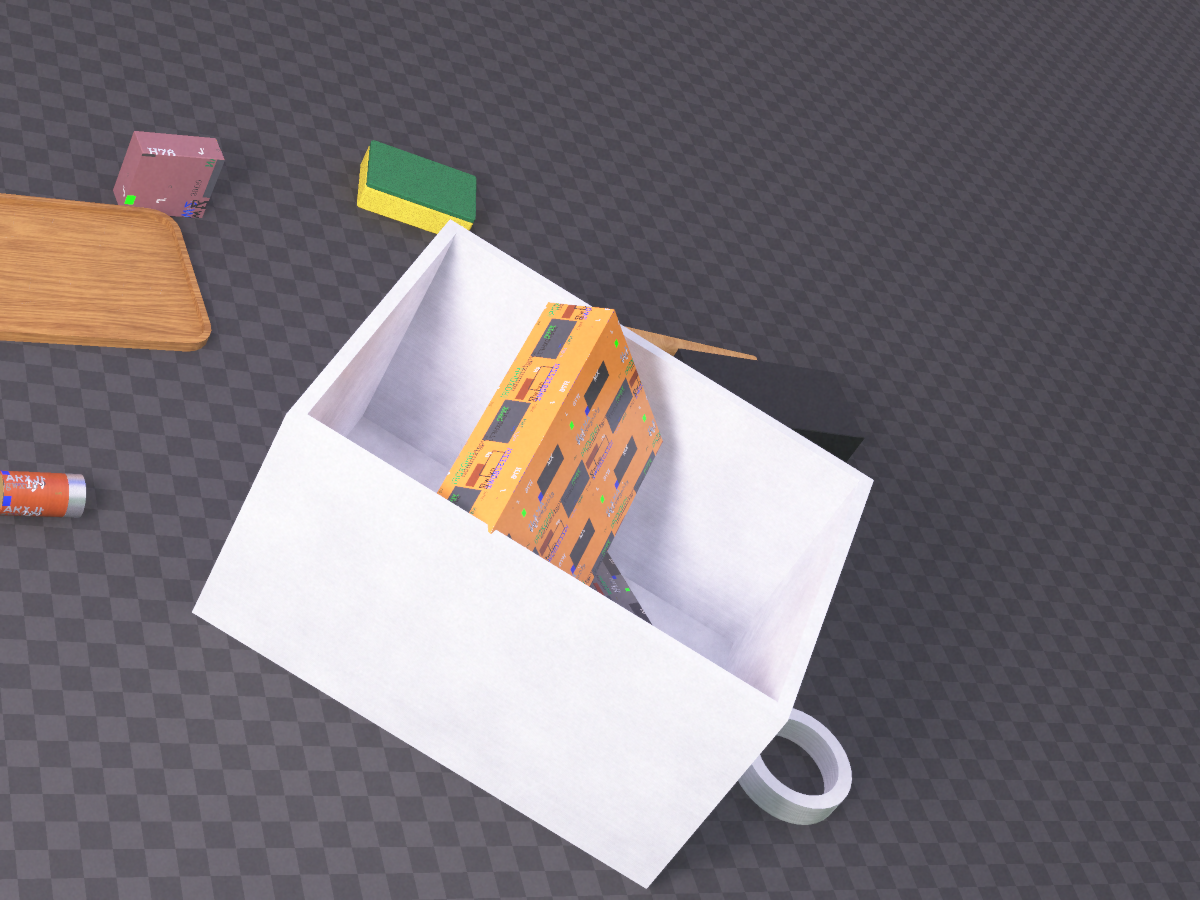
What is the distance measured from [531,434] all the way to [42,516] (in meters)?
0.378

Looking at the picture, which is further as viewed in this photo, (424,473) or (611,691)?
(424,473)

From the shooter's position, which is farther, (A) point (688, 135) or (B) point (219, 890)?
(A) point (688, 135)

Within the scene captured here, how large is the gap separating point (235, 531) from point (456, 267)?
0.304 metres

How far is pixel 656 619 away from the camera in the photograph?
1642 mm

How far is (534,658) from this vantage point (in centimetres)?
134.6

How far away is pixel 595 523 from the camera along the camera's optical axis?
1438mm

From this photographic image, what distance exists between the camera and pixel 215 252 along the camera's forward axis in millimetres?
1724

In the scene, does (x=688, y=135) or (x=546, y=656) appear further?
(x=688, y=135)

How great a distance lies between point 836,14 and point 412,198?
1003 mm

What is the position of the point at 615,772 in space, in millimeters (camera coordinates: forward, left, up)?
(1382, -11, -233)

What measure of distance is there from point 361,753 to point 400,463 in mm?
311

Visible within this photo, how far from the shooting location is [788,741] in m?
1.615

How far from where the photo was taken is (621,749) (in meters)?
1.368

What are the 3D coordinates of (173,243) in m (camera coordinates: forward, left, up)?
(1.703, 0.380, 0.184)

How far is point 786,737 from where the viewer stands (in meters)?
1.616

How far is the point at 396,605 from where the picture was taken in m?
1.360
